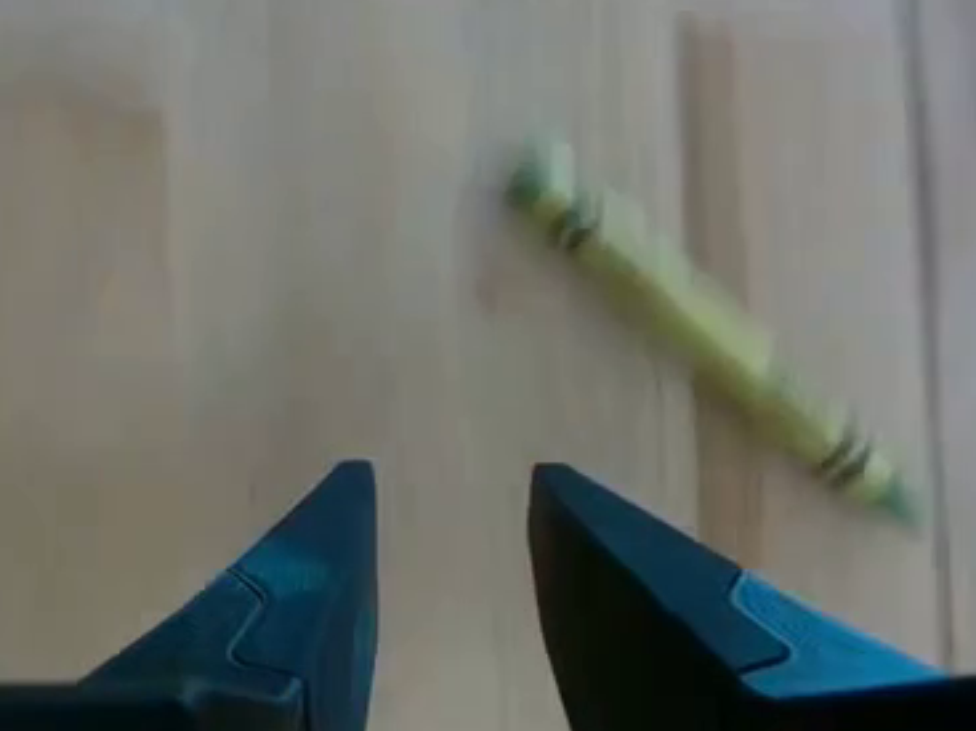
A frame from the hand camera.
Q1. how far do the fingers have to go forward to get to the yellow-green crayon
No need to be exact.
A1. About 5 cm, forward only.

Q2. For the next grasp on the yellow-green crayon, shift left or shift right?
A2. My answer: right.

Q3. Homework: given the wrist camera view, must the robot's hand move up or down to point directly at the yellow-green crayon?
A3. Move up in the image.

